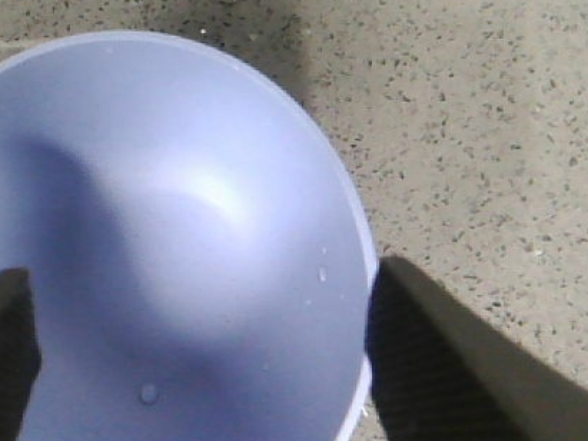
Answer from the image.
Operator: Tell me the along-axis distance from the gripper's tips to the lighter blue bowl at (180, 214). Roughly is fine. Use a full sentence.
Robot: The gripper's remaining advance to be level with the lighter blue bowl at (180, 214) is 0.13 m.
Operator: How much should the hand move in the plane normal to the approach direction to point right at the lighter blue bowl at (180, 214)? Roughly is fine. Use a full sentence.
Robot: In the gripper's frame, pointing the fingers straight at the lighter blue bowl at (180, 214) calls for a shift of 0.01 m to the left and 0.05 m down.
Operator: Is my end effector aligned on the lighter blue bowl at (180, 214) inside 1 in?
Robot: No.
